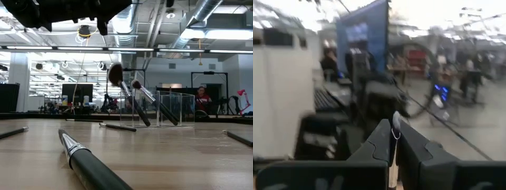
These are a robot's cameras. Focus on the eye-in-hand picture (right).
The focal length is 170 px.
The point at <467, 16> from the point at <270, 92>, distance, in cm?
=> A straight line from the point at <467, 16> to the point at <270, 92> would be 508.0 centimeters long.
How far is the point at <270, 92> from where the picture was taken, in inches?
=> The estimated depth of the point at <270, 92> from the camera is 13.9 inches.
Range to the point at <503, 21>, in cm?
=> The point at <503, 21> has a depth from the camera of 432.4 centimeters.
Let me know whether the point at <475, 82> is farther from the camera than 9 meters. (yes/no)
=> no
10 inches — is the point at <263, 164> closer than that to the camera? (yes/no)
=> no
